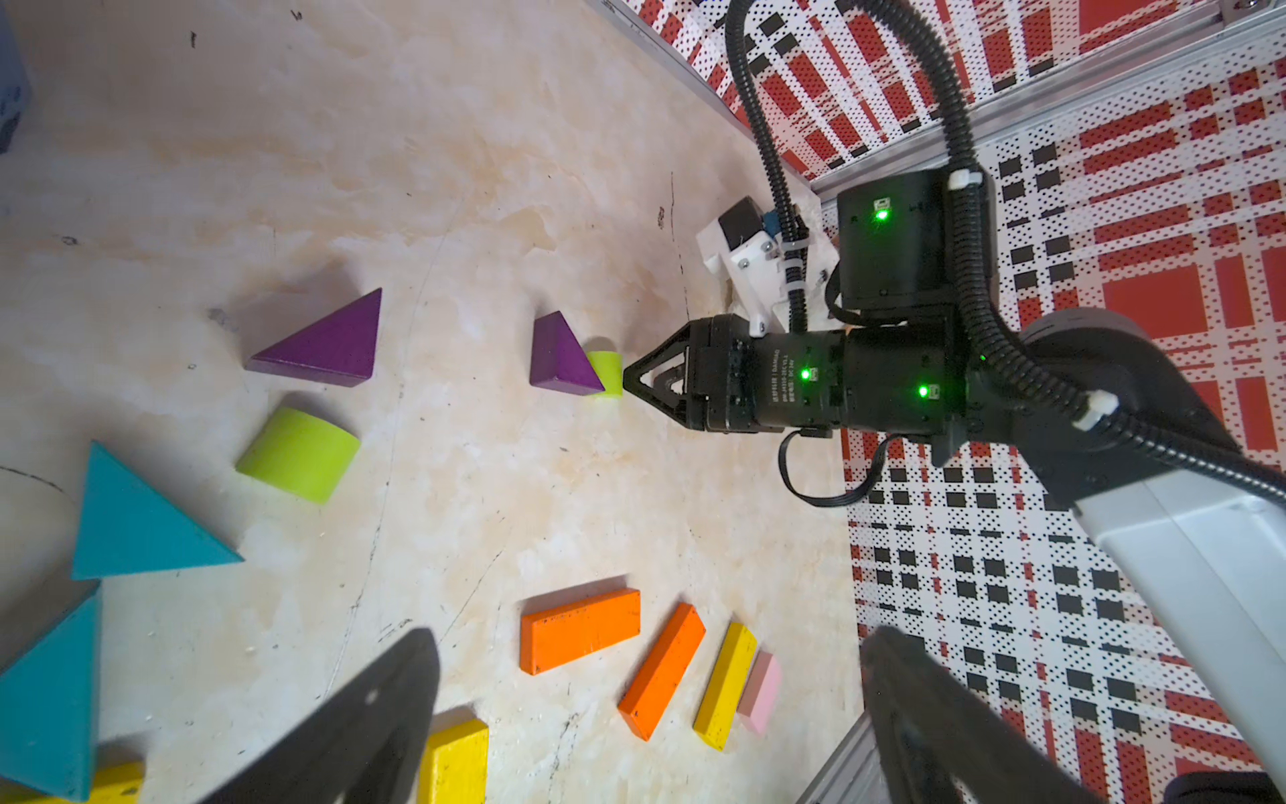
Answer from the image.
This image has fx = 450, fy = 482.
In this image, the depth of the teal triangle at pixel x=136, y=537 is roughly 14.8 centimetres.
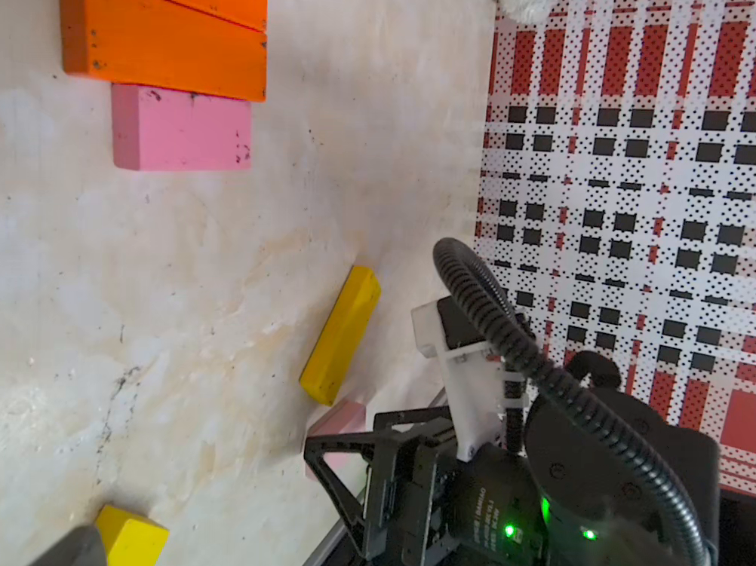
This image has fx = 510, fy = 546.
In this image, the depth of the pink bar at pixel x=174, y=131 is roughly 19.9 centimetres.
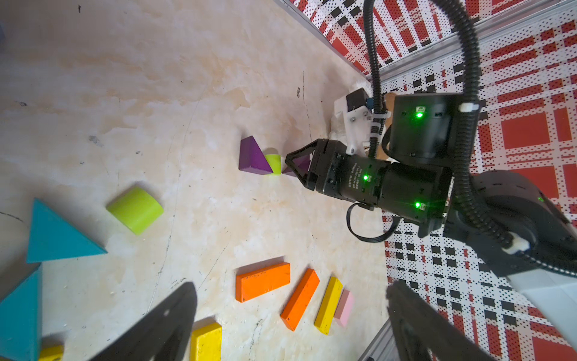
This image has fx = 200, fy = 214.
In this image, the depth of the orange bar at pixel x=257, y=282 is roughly 27.9 centimetres.
